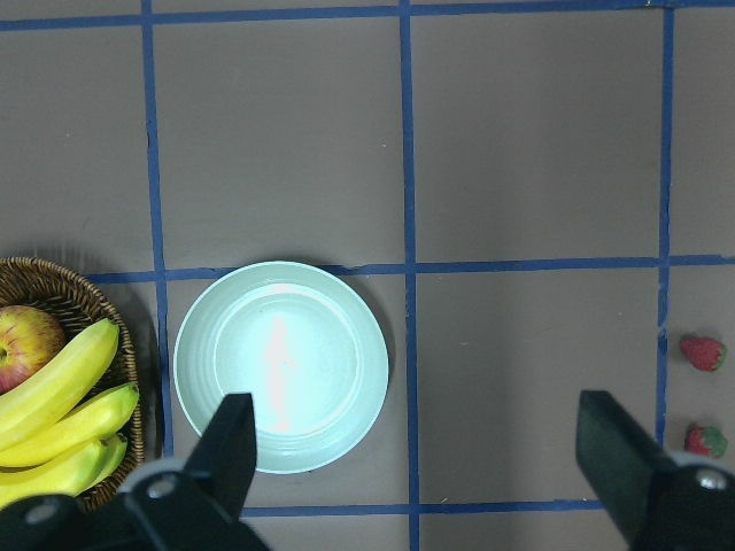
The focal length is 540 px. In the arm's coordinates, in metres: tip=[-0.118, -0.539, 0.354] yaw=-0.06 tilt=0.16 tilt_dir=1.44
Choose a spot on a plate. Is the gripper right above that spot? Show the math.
Plate: pixel (279, 332)
Spot straight below the gripper: (393, 295)
Error right in the picture ~ -0.109 m
Error up in the picture ~ -0.033 m
Picture right, in the arm's axes = (cos(yaw), sin(yaw)) = (cos(-0.06), sin(-0.06)) = (0.998, -0.060)
Picture up, in the arm's axes = (-sin(yaw), cos(yaw)) = (0.060, 0.998)
Move = error right * picture right + error up * picture up = -0.109 * (0.998, -0.060) + (-0.033) * (0.060, 0.998) = (-0.111, -0.026) m
New position = tip + move = (-0.118, -0.539) + (-0.111, -0.026) = (-0.229, -0.565) m
Distance to move = sqrt((-0.111)**2 + (-0.026)**2) = 0.114 m
Lined up (within 0.02 m)? 0.114 >= 0.02, so no
